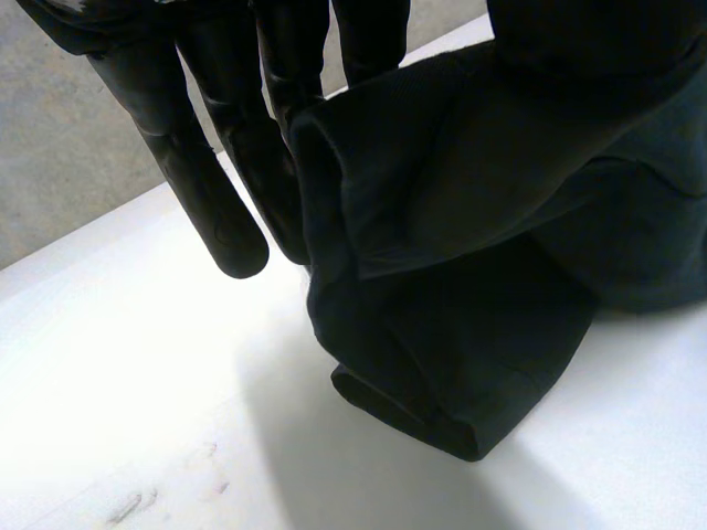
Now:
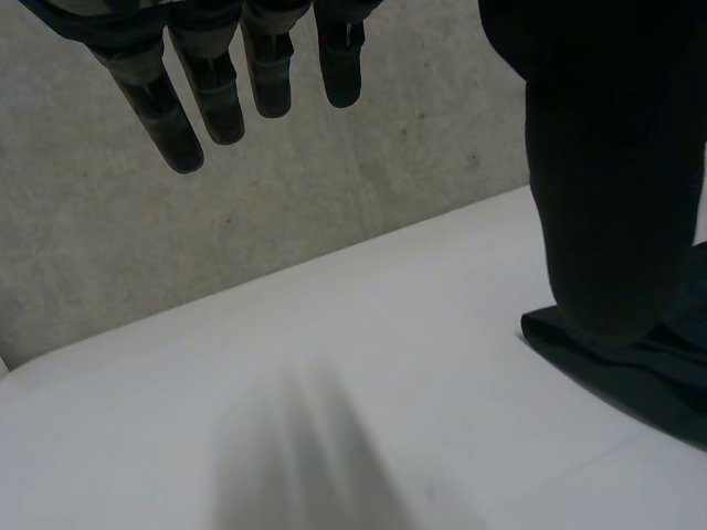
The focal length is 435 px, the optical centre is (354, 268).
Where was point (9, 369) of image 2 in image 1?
out of view
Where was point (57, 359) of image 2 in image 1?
[17, 272]
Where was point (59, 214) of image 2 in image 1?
out of view
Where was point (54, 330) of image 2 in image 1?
[3, 247]
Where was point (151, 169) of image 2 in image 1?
[49, 63]
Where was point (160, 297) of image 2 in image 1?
[101, 198]
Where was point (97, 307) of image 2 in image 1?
[40, 218]
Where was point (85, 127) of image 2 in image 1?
out of view
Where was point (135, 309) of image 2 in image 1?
[79, 214]
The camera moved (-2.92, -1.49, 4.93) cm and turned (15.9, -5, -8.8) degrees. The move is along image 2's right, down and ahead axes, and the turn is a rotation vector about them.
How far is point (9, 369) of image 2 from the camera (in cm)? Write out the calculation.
In image 1: out of view, so can't triangulate
Depth by eye ≈ 61.6 cm
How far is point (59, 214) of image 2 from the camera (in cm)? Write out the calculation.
In image 1: out of view, so can't triangulate
Depth by eye ≈ 59.4 cm
